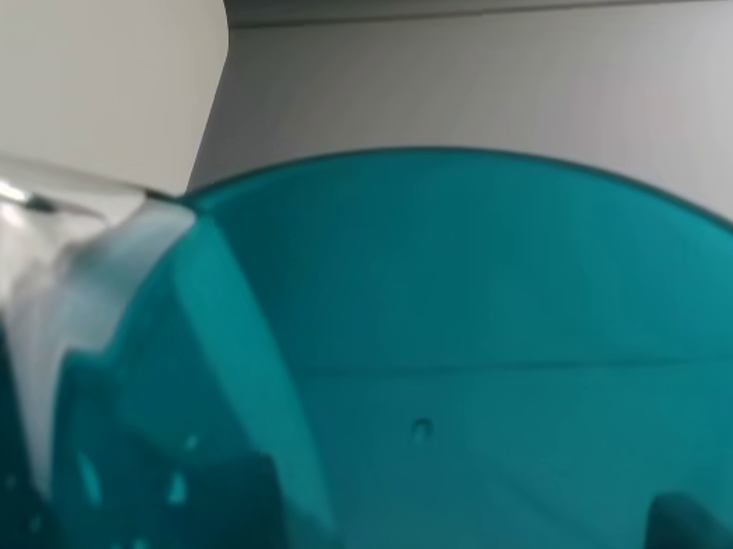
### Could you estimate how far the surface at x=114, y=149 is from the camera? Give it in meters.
Estimated at 0.390 m.

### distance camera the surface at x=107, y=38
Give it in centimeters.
I'd say 38.6 cm.

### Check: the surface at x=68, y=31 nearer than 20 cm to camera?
no

